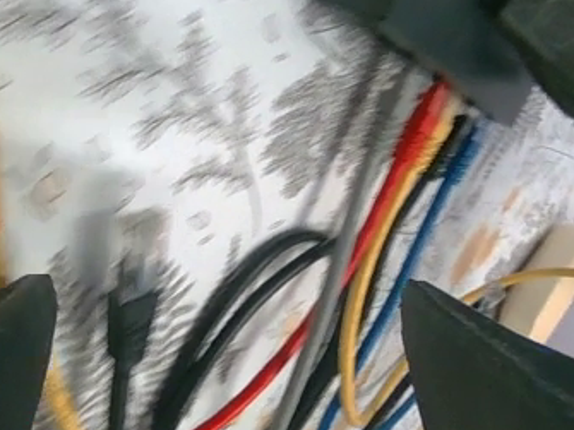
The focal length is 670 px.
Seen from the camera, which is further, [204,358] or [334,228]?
[334,228]

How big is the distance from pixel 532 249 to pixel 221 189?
489mm

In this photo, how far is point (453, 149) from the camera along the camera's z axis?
29.7 cm

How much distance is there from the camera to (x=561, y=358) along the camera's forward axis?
101 mm

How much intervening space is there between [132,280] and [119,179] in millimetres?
30

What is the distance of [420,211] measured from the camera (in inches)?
13.63

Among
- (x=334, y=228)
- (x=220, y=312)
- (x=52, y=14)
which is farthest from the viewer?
(x=334, y=228)

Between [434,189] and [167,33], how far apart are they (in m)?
0.216

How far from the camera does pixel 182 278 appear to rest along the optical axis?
0.674ft

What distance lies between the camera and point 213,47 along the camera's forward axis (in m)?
0.170

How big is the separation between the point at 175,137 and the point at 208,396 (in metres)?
0.120

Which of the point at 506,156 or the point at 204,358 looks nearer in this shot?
the point at 204,358

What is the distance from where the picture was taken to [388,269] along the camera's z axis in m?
0.349

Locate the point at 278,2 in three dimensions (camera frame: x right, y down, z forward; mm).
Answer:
(-2, -58, 183)

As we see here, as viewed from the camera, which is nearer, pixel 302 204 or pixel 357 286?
pixel 302 204

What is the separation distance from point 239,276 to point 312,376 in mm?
104

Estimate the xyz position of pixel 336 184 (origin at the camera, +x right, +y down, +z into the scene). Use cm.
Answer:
(1.9, -1.2, 25.9)

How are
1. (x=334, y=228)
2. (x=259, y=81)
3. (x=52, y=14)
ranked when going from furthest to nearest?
1. (x=334, y=228)
2. (x=259, y=81)
3. (x=52, y=14)

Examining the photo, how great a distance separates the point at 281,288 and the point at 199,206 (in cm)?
7.7

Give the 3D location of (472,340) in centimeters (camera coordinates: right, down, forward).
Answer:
(2.8, 1.9, 10.6)

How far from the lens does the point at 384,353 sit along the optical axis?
40.6 cm

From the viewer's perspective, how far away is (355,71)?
23.2 centimetres

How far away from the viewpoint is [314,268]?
0.277 metres
